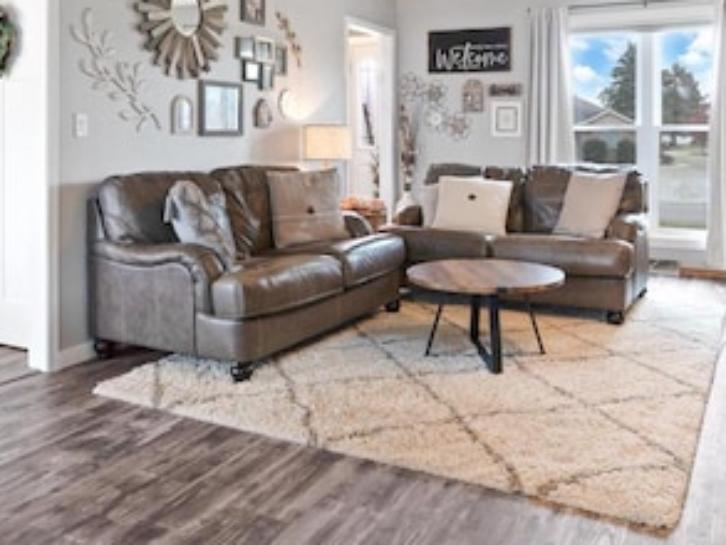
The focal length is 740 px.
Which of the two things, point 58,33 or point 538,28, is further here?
point 538,28

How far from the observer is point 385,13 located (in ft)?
22.7

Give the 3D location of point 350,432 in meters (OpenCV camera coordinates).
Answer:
(-0.04, 0.60, 2.98)

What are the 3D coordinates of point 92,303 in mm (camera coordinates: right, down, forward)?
(-1406, 139, 4081)

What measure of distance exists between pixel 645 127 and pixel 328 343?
3.78 metres

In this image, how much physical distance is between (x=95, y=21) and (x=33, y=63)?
382 mm

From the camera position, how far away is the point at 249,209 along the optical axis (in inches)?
183

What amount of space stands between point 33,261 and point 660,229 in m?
4.94

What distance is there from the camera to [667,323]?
4.55 metres

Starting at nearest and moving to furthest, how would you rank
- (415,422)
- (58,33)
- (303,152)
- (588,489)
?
(588,489)
(415,422)
(58,33)
(303,152)

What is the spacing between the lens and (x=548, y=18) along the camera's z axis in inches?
250

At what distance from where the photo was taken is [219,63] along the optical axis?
191 inches

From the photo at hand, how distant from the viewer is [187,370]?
12.5 ft

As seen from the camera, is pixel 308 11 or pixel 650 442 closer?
pixel 650 442

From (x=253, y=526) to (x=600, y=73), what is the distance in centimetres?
538

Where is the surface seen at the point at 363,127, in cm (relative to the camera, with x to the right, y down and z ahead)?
(2, -171, 853)

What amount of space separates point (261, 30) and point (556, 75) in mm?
2690

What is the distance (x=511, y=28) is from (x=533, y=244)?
278 cm

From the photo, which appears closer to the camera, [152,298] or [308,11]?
[152,298]

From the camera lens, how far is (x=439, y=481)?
2.57 metres

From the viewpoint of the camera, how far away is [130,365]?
3.99m

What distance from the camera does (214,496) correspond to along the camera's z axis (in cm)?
253

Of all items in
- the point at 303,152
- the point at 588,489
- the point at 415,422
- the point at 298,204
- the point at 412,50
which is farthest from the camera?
the point at 412,50
